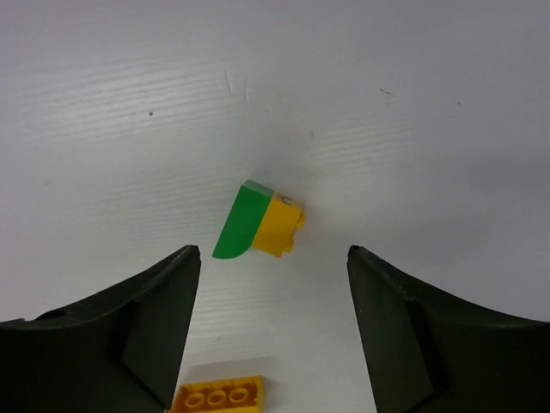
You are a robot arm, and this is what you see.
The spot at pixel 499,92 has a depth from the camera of 20.8 centimeters.
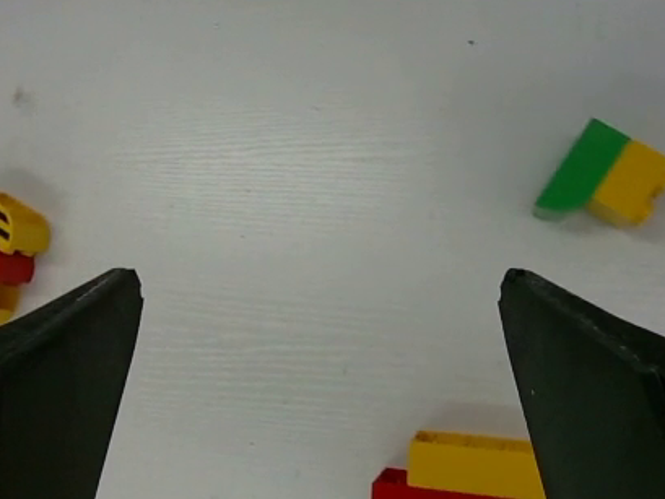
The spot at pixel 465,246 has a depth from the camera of 32.2 centimeters.
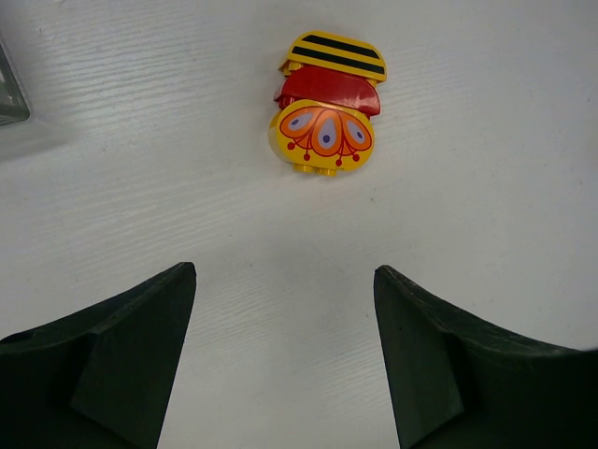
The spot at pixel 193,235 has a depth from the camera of 24.4 centimeters.
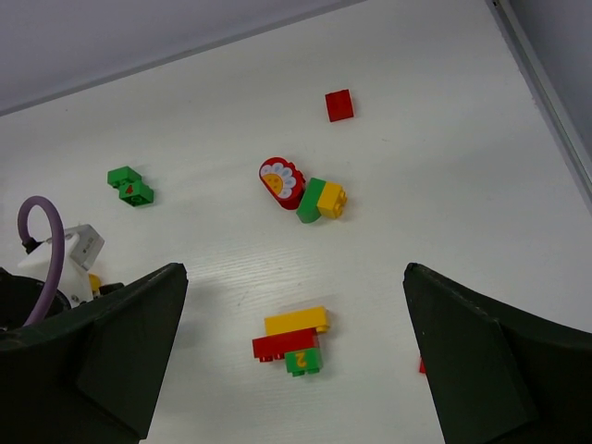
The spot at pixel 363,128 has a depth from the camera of 46.3 centimeters.
